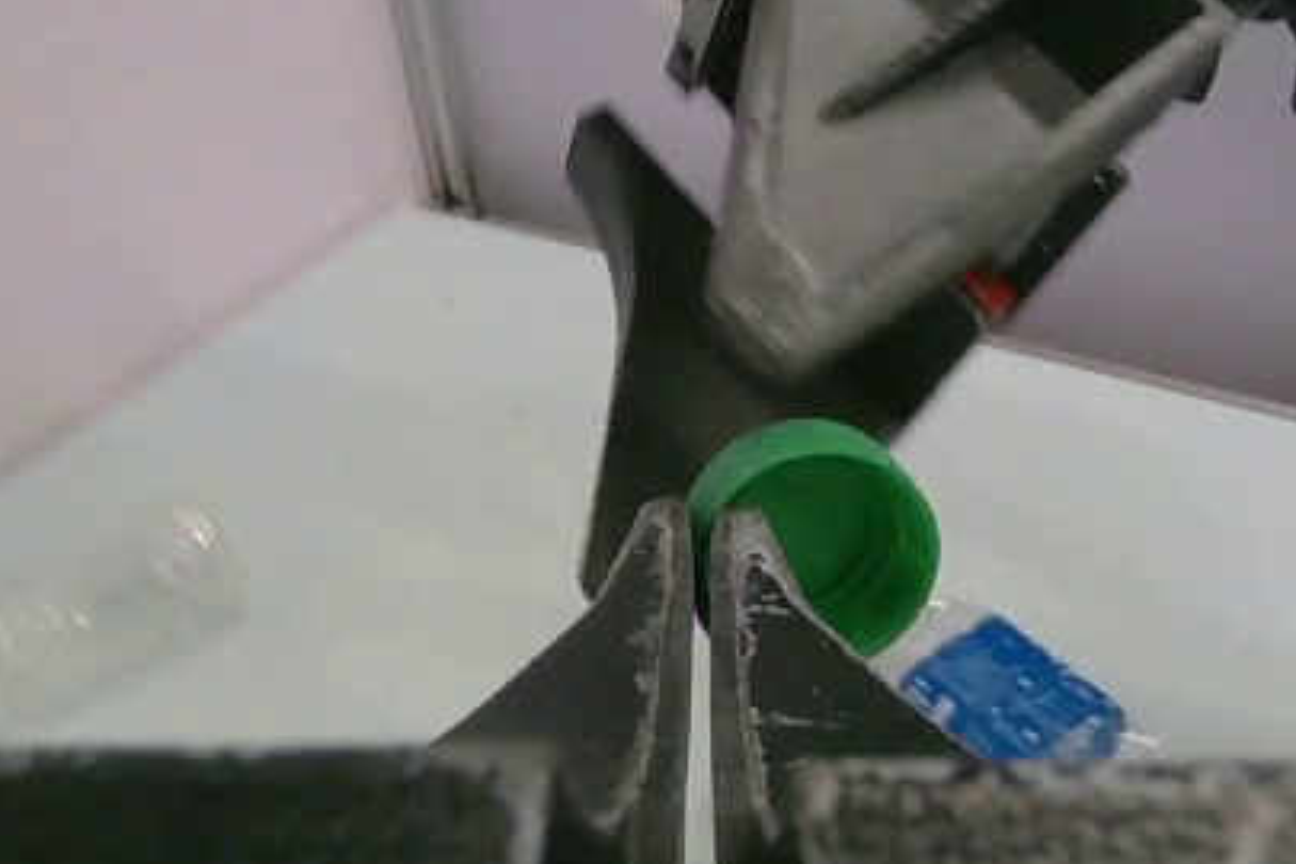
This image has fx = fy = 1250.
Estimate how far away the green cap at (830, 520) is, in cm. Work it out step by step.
Actual size ≈ 3.1 cm
Endpoints: (726, 449), (929, 588)
Size in pixels = √((929 − 726)² + (588 − 449)²) = 246 px
Depth = focal length × actual size ÷ size in pixels = 1250 × 3.1 ÷ 246 = 15.8 cm
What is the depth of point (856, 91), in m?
0.161
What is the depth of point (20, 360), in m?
0.712
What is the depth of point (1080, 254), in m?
0.776
